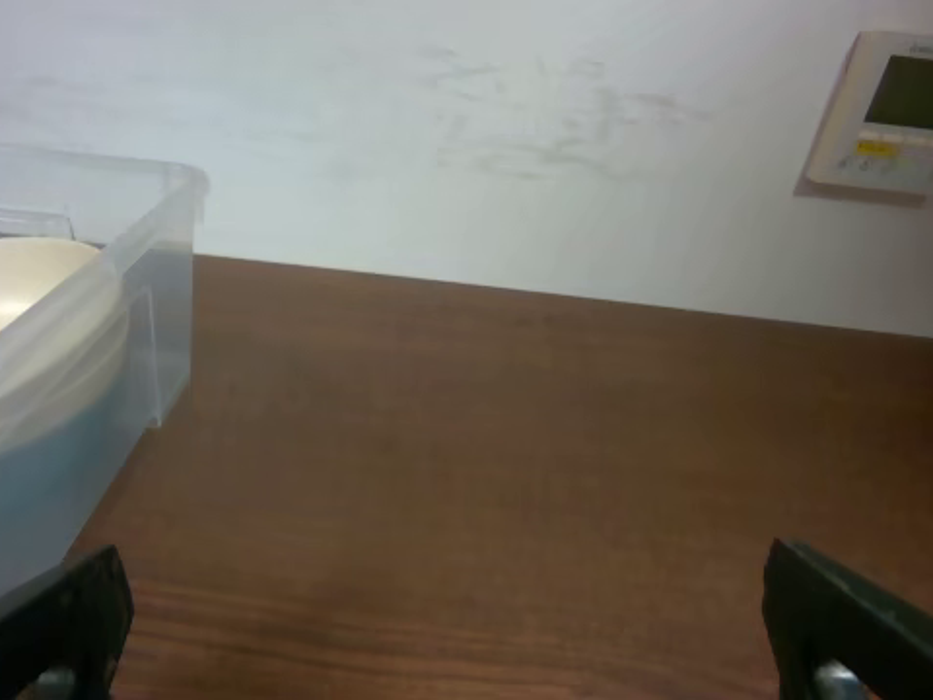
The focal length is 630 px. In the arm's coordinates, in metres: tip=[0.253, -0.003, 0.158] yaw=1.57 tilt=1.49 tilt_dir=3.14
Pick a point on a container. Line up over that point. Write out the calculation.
Container: at (2, 253)
Where the gripper would land: below the picture
Error right in the picture: about -0.257 m
Error up in the picture: about 0.293 m
Picture right, in the arm's axes = (cos(yaw), sin(yaw)) = (cos(1.57), sin(1.57)) = (0.001, 1.000)
Picture up, in the arm's axes = (-sin(yaw), cos(yaw)) = (-1.000, 0.001)
Move = error right * picture right + error up * picture up = -0.257 * (0.001, 1.000) + 0.293 * (-1.000, 0.001) = (-0.293, -0.257) m
New position = tip + move = (0.253, -0.003) + (-0.293, -0.257) = (-0.040, -0.260) m
Length of the move = sqrt((-0.293)^2 + (-0.257)^2) = 0.390 m
Lined up before the move (within 0.02 m)? 0.390 >= 0.02, so no
